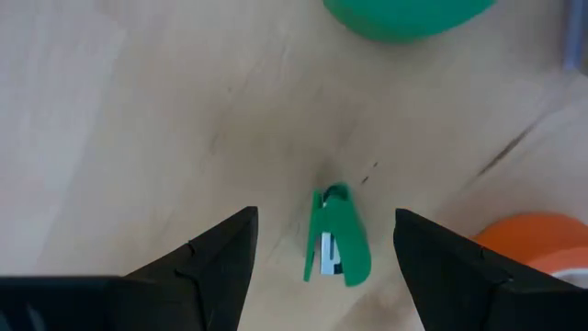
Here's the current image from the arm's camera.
Work out how much the end effector should move sideways and vertically to point at the small green stapler at [335, 248]. right 0.5 cm / down 1.5 cm
Operator question: is the orange tape at [542, 244] on the right of the gripper? yes
how do i move the hand so it points straight at the green tape at [403, 14], left/right and up/down right 1.9 cm / up 6.7 cm
What's the image-vertical offset of the orange tape at [542, 244] from the gripper's line in the wrist camera? down 0.6 cm
